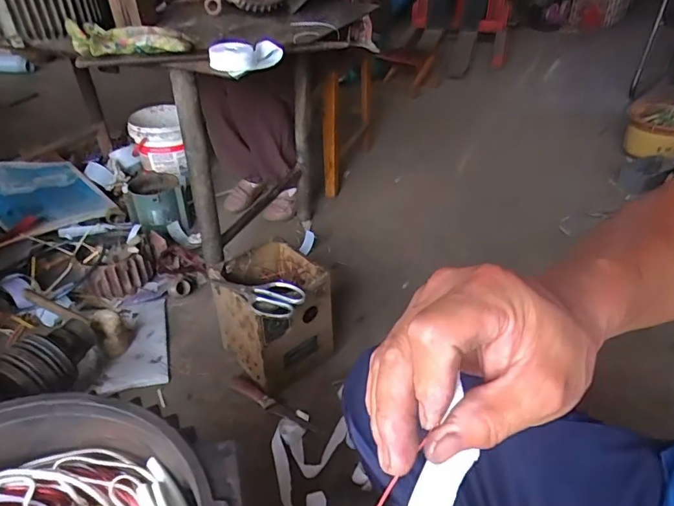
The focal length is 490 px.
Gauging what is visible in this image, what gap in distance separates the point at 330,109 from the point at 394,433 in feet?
4.988

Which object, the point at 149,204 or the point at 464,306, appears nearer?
the point at 464,306

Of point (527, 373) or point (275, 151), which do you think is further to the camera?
point (275, 151)

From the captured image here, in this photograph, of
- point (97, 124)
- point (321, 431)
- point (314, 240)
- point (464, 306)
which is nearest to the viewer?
point (464, 306)

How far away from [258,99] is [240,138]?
217mm

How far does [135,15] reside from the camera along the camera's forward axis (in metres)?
1.006

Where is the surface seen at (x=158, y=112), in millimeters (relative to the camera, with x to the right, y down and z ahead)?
(-697, -548, 1904)

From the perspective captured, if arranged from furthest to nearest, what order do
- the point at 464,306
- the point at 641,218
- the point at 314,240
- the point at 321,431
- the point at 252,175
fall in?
the point at 252,175
the point at 314,240
the point at 321,431
the point at 641,218
the point at 464,306

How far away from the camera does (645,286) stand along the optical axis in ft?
1.004

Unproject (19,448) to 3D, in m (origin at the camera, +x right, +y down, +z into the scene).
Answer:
(-0.335, 0.206, 0.515)

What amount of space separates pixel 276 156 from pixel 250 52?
666mm

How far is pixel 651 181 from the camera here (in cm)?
154.2

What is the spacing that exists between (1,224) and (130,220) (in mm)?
351

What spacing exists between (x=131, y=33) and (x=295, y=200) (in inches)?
31.78

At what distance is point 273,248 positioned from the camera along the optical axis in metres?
1.105

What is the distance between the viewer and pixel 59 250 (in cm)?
143.3

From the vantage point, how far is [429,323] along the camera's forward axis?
0.205 metres

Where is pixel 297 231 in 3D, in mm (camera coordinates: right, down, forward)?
(-129, -68, 1587)

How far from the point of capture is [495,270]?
0.222 meters

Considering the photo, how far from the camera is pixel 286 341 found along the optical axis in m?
1.012

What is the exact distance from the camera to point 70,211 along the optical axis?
61.28 inches

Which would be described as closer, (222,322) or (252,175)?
(222,322)

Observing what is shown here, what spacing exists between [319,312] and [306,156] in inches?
24.46
